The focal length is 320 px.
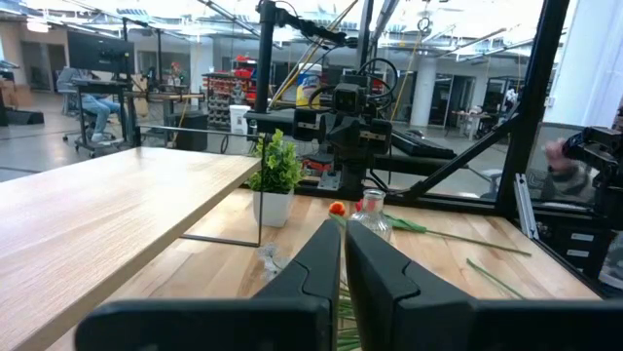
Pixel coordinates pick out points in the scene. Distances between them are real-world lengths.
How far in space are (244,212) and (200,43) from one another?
413.6 cm

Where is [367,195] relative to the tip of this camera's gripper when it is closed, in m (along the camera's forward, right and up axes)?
(0.308, 0.060, -0.003)

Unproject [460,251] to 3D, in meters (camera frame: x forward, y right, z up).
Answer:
(0.576, 0.269, -0.132)

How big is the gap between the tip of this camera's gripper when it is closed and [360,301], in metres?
0.03

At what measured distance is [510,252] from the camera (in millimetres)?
586

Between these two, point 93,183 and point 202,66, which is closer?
point 93,183

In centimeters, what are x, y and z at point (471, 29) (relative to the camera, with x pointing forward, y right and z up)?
(366.3, 184.5, 175.0)

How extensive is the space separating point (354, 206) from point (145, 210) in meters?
0.54

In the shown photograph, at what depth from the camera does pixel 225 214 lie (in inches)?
25.80

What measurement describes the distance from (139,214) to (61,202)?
80mm

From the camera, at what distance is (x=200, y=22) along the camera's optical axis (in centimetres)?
403.0

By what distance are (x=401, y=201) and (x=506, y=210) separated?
247mm

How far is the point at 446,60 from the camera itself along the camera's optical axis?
3722mm

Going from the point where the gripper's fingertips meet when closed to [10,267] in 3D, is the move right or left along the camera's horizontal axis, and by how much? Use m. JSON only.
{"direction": "left", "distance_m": 0.194}

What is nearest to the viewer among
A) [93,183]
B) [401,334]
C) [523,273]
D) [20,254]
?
[401,334]

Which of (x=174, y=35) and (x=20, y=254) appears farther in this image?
(x=174, y=35)

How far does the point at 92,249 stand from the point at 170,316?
8.94 inches

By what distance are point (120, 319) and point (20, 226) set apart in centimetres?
28.6

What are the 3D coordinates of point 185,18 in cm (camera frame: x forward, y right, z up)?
(400.1, -165.1, 205.9)

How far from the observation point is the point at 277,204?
23.85 inches

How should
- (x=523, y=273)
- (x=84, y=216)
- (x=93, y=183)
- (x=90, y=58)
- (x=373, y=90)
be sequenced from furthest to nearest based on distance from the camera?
1. (x=90, y=58)
2. (x=373, y=90)
3. (x=523, y=273)
4. (x=93, y=183)
5. (x=84, y=216)

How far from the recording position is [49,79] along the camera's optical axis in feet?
14.04

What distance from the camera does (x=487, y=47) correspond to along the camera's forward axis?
3.64 m

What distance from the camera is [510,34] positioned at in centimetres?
360.0

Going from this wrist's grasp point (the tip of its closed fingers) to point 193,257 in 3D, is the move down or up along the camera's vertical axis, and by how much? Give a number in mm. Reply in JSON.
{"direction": "down", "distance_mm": 102}

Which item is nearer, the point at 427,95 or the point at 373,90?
the point at 373,90

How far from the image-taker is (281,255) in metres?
0.51
